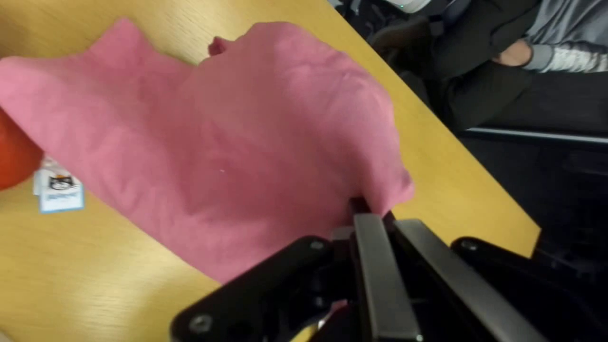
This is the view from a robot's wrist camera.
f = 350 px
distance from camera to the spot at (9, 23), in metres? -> 0.272
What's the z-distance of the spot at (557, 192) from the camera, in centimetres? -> 282.1
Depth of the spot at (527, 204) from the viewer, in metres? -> 2.562
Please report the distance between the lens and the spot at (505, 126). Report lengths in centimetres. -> 177.8
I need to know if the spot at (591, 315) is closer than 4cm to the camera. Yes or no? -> No
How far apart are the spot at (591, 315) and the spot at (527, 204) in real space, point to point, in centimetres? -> 292.4
